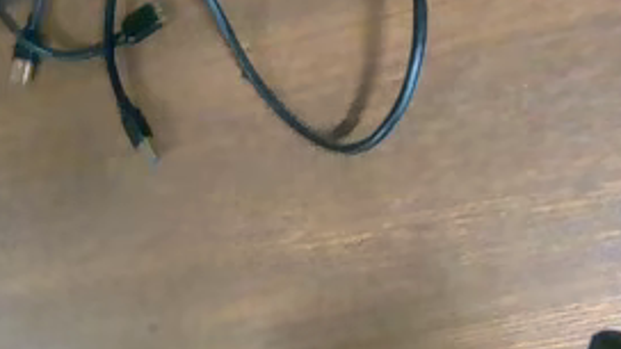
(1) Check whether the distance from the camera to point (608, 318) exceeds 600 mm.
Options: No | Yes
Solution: No
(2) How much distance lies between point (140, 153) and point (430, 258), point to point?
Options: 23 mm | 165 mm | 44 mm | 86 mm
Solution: 165 mm
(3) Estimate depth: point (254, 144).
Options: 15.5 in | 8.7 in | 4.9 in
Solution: 15.5 in
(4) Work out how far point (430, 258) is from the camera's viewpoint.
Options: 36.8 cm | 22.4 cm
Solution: 36.8 cm
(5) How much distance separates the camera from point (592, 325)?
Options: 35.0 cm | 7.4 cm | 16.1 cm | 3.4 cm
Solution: 35.0 cm
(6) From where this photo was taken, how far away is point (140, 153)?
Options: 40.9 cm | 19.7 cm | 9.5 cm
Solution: 40.9 cm
